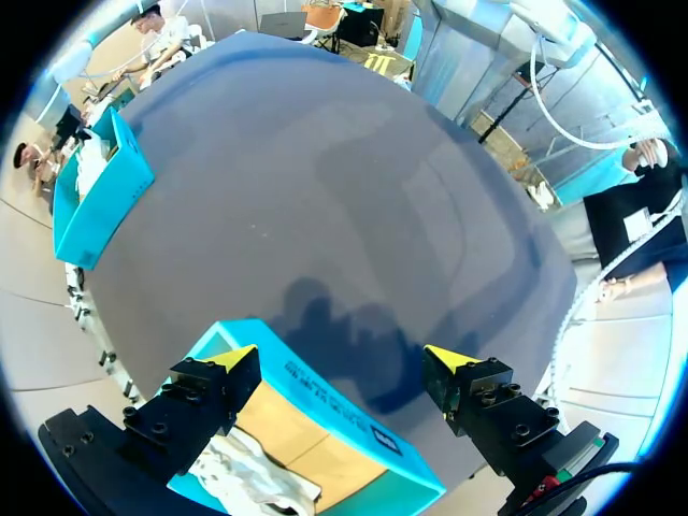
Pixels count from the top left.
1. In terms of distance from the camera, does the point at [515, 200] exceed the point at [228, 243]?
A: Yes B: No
A
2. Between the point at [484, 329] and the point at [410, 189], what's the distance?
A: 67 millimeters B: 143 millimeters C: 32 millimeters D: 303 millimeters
D
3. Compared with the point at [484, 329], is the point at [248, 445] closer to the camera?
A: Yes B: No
A
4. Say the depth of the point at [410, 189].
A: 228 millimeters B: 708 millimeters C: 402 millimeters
C
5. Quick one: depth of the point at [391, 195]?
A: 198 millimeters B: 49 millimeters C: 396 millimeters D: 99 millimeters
C
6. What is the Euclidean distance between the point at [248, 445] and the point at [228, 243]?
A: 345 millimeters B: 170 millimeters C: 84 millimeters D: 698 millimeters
A
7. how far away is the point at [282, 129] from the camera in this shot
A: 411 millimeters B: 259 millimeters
A
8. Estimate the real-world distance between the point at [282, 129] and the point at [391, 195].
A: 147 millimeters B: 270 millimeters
B
